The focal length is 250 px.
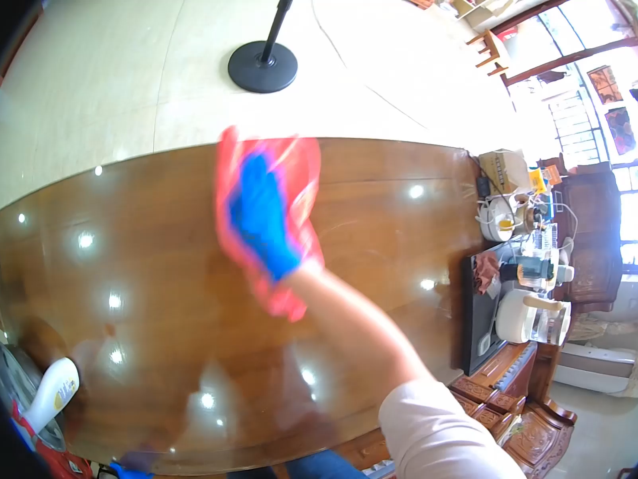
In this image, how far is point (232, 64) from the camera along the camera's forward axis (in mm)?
830

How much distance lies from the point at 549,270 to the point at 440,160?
0.47 meters

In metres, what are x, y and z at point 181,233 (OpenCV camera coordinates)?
(-0.227, -0.008, 0.359)

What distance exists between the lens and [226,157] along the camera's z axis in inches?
13.62

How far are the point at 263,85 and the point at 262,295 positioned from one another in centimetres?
91.3

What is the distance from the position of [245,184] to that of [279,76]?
2.691 feet

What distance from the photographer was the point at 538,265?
518 mm

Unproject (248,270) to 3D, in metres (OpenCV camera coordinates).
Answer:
(-0.107, 0.047, 0.363)

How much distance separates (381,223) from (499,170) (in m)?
0.43

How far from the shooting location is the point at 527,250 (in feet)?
2.19

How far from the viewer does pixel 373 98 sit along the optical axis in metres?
0.77

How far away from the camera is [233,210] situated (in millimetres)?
356

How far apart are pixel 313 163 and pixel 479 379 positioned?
1488 mm

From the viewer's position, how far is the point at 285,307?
394 millimetres

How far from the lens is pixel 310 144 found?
1.333 feet

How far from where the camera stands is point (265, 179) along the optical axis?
1.243ft

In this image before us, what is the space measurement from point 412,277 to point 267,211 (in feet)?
1.11

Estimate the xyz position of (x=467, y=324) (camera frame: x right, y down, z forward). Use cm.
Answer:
(38.7, 22.8, 53.5)
